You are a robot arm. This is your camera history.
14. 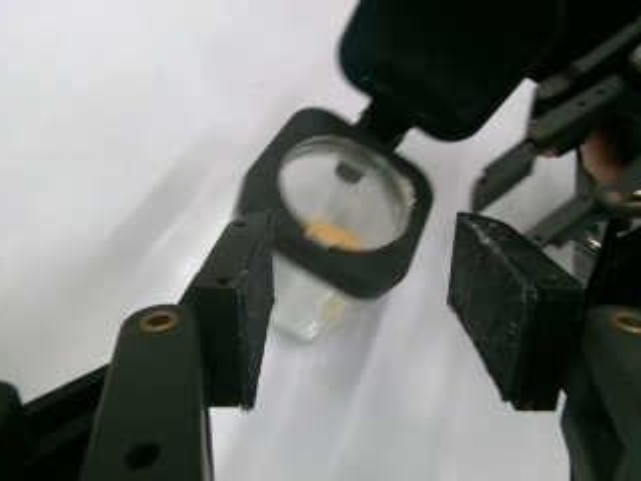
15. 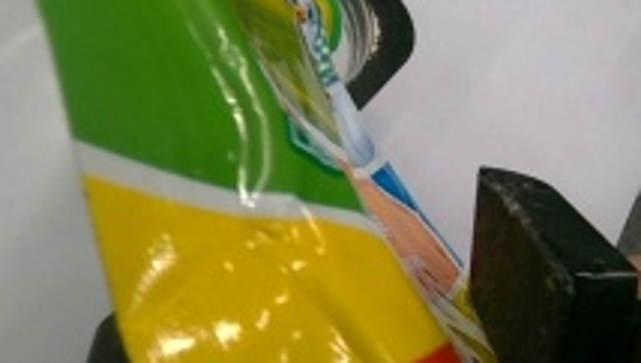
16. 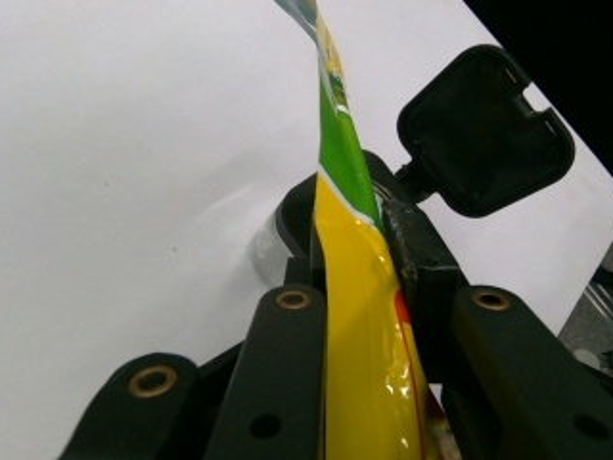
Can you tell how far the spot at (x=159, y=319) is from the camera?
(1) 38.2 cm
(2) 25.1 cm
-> (2) 25.1 cm
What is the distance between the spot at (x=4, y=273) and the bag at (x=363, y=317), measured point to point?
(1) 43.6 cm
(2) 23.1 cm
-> (2) 23.1 cm
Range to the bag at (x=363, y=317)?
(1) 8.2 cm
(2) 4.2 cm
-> (1) 8.2 cm
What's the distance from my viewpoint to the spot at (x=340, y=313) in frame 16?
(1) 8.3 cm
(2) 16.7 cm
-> (1) 8.3 cm
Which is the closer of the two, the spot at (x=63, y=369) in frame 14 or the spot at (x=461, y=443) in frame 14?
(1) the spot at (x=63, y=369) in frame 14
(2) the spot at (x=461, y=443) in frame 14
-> (1) the spot at (x=63, y=369) in frame 14
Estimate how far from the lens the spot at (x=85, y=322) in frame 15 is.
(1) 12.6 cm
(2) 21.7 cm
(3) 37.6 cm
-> (2) 21.7 cm
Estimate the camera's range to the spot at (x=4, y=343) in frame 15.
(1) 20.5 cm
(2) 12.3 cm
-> (1) 20.5 cm
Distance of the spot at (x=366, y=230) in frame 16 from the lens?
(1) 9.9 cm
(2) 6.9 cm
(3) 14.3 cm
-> (1) 9.9 cm
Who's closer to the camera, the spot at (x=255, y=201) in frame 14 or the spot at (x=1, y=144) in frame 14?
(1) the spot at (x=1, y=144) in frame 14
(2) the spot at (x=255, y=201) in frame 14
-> (2) the spot at (x=255, y=201) in frame 14
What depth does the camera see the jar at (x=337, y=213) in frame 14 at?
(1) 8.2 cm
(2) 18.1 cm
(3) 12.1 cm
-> (2) 18.1 cm
